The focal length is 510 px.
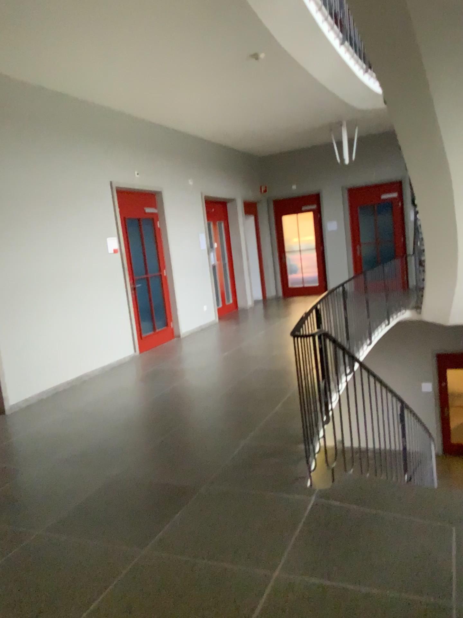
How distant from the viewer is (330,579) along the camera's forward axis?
212 cm

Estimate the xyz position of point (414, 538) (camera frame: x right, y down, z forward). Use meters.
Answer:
(0.85, 1.09, 2.35)

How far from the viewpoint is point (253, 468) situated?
10.8 feet

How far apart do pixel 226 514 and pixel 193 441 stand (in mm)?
1135

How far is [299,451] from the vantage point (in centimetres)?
349

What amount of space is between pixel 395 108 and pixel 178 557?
3.60 m

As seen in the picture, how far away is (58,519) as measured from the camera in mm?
2867

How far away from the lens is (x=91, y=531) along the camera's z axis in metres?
2.69

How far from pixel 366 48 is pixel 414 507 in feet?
9.84

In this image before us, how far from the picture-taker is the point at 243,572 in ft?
7.31

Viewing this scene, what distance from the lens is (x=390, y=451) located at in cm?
408

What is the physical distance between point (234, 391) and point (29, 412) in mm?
2028

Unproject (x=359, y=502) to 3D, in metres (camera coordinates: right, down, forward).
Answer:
(0.69, 1.07, 2.72)

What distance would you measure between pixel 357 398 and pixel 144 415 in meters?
1.97

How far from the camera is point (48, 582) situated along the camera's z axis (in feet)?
7.59

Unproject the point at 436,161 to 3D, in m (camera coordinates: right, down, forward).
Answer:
(1.76, -1.20, 4.33)

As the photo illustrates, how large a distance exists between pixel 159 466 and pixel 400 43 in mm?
3300

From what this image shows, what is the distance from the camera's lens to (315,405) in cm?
361
